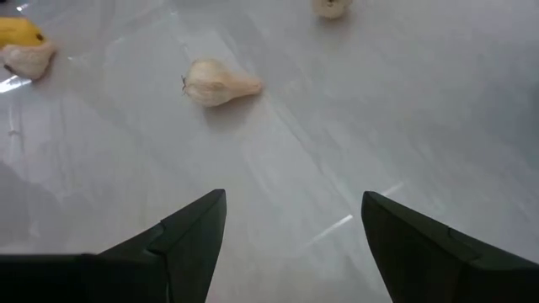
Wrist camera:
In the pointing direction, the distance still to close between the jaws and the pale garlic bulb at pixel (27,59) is nine inches.
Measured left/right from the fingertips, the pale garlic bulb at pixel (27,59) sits eleven inches left.
